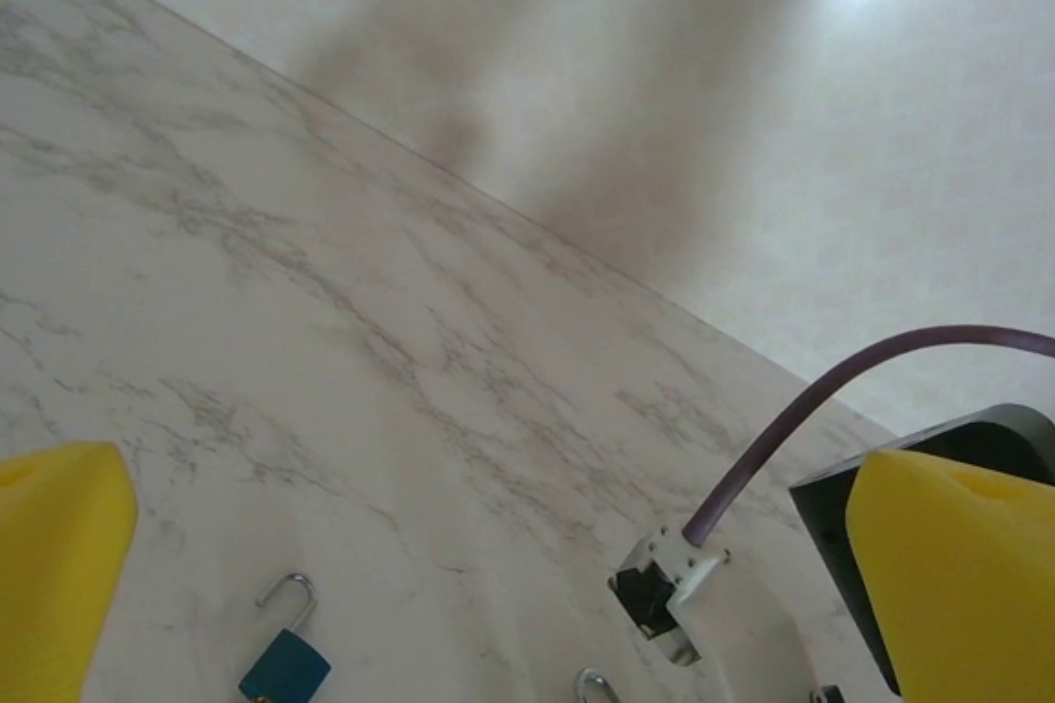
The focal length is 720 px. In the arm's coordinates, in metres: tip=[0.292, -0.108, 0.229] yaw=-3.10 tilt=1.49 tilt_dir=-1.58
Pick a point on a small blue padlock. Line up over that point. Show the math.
Small blue padlock: at (290, 671)
Going straight down, the gripper lands: below the image
Offset right in the image ≈ 0.039 m
Offset up in the image ≈ 0.066 m
Image right, in the arm's axes = (cos(yaw), sin(yaw)) = (cos(-3.10), sin(-3.10)) = (-0.999, -0.042)
Image up, in the arm's axes = (-sin(yaw), cos(yaw)) = (0.042, -0.999)
Move = offset right × image right + offset up × image up = 0.039 × (-0.999, -0.042) + 0.066 × (0.042, -0.999) = (-0.036, -0.068) m
New position = tip + move = (0.292, -0.108) + (-0.036, -0.068) = (0.256, -0.176) m
Distance to move = √((-0.036)² + (-0.068)²) = 0.077 m
Lined up to begin with (within 0.02 m)? 0.077 ≥ 0.02, so no
